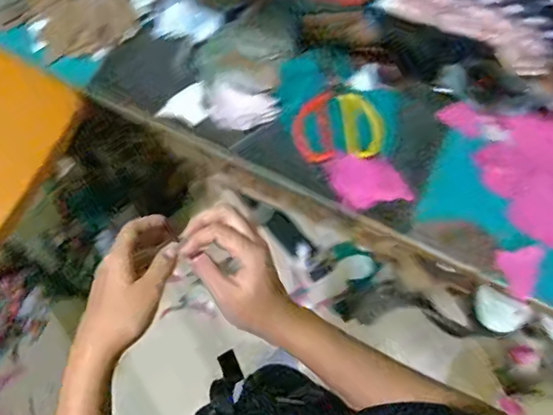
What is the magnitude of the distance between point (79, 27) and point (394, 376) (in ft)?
2.313

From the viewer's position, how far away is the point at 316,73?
2.759ft

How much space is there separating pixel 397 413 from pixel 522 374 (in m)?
1.049

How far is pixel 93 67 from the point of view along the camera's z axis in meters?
0.811

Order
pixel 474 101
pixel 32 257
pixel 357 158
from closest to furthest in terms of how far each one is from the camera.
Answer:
pixel 357 158
pixel 474 101
pixel 32 257

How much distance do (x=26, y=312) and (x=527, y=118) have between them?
1155mm

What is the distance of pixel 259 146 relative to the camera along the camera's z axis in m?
0.802

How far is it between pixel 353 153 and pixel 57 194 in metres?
0.845

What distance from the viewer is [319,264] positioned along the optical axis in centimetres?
140.9

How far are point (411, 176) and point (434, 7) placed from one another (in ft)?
1.018

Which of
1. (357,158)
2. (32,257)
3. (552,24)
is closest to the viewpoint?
(552,24)

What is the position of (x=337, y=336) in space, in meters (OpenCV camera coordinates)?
(0.047, 0.109, 0.461)

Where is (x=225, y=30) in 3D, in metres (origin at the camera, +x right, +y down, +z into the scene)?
(-0.087, -0.286, 0.853)

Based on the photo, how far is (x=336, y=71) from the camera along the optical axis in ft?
2.800

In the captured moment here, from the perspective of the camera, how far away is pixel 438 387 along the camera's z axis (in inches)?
17.98

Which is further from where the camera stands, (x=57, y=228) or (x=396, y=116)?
(x=57, y=228)

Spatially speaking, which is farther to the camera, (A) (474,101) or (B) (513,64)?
(A) (474,101)

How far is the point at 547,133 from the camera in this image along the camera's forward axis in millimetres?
897

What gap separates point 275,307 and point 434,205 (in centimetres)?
46.9

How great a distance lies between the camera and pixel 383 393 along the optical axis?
0.449 m

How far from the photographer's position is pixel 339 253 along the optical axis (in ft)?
4.651

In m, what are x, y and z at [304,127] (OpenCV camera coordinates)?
(0.035, -0.120, 0.819)

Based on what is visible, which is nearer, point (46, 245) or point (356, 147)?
point (356, 147)
